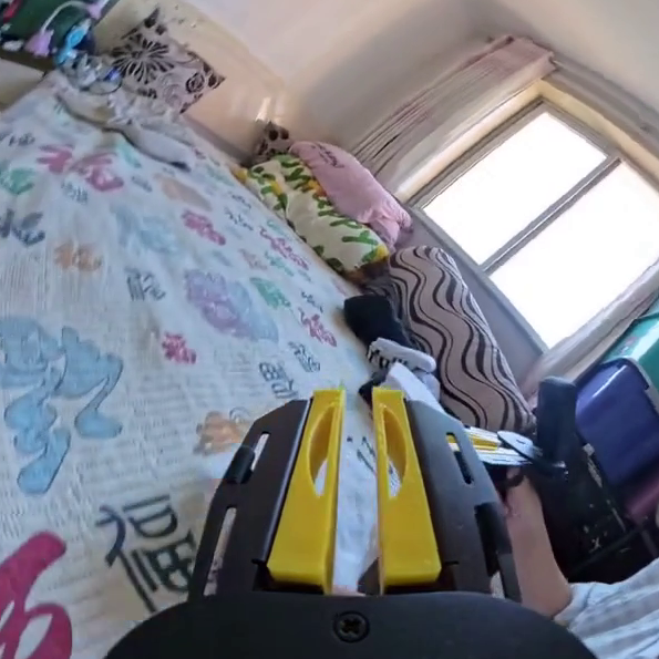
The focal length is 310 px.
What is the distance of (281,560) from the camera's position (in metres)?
0.056

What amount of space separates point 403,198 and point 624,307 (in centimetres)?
172.2

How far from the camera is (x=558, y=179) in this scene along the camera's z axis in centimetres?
183.3

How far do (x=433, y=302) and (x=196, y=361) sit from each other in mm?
1226

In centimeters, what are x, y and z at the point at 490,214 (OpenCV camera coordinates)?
(116.7, -90.3, 207.2)

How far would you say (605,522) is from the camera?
0.728 meters

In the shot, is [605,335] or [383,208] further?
[383,208]

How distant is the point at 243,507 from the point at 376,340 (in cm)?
97.4

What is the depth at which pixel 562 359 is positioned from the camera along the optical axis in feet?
4.469

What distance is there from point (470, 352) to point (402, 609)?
1340 mm

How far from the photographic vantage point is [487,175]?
6.919ft

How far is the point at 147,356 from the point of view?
34.5 centimetres

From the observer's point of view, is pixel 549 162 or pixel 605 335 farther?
pixel 549 162

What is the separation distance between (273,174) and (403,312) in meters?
1.107

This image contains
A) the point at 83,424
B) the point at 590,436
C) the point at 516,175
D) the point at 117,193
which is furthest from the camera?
the point at 516,175

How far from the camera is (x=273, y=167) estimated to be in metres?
1.777

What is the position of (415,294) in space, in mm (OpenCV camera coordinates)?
(416, -180, 1480)

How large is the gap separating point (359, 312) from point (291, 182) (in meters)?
1.164

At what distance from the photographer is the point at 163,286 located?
1.496 ft

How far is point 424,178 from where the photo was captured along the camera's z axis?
89.10 inches

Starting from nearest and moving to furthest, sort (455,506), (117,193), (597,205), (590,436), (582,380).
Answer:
1. (455,506)
2. (117,193)
3. (590,436)
4. (582,380)
5. (597,205)

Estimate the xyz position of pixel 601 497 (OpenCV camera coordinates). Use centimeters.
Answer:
(105.7, 61.4, 77.9)

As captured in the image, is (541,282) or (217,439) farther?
(541,282)
